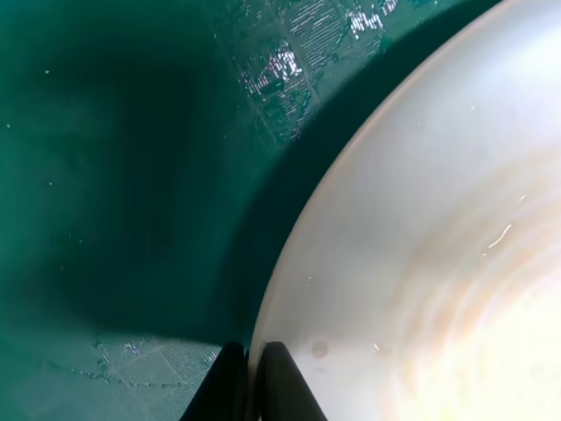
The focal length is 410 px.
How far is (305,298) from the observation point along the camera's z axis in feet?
0.319

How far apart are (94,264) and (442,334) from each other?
8.7 cm

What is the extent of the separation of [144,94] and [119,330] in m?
0.055

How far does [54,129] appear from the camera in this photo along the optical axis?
82 mm

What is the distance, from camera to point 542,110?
95mm

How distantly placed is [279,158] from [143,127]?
3.0 centimetres

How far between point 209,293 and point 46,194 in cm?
4.2

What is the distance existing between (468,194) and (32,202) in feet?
0.320

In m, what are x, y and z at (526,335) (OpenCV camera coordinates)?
(0.064, 0.033, 0.111)

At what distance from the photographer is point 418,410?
11.2 cm

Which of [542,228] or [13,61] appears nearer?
[13,61]

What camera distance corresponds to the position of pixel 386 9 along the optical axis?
0.289ft

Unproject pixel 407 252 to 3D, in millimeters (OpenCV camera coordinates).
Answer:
(30, 10, 99)

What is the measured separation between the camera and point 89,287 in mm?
91

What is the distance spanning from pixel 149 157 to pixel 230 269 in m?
0.032

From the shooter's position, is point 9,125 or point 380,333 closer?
point 9,125

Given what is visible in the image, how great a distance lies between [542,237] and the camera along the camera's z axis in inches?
4.11

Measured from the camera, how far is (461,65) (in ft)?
0.295

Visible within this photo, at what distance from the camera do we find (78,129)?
0.271ft

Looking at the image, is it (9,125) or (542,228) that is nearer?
(9,125)

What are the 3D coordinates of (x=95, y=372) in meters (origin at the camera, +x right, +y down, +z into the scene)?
(-0.046, 0.040, 0.097)
